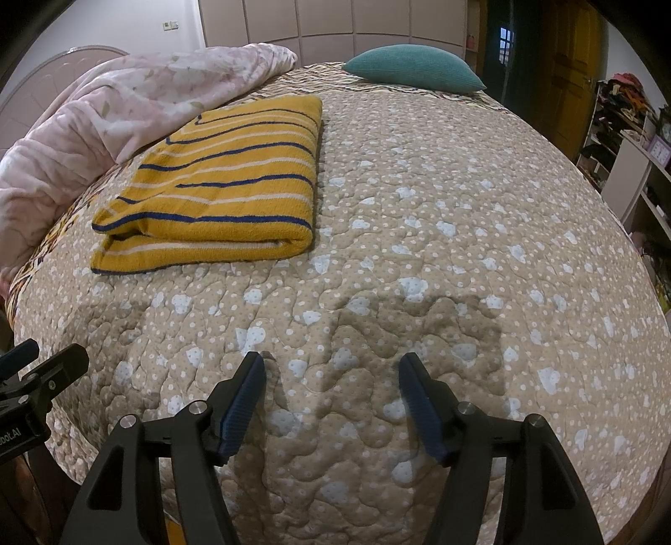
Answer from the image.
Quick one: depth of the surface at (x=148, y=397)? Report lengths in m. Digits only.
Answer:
0.106
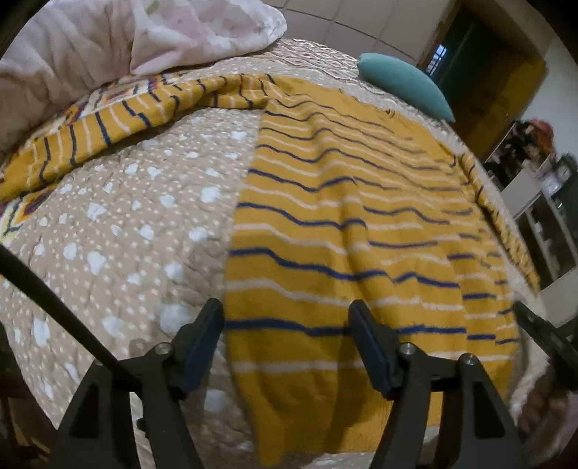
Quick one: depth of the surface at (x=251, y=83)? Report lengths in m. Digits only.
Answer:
0.274
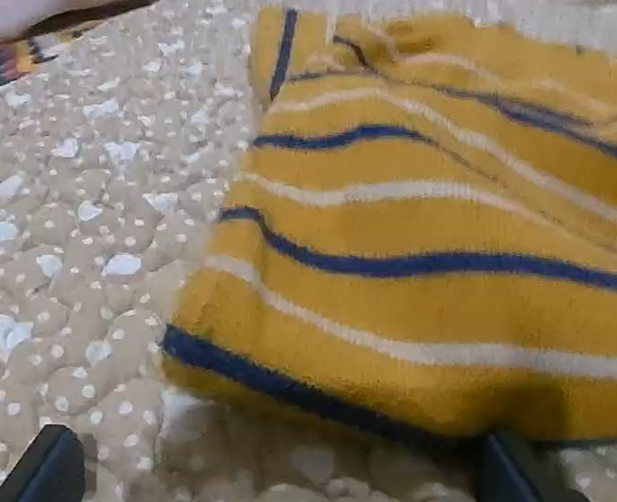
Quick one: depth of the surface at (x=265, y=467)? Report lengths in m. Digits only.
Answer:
0.105
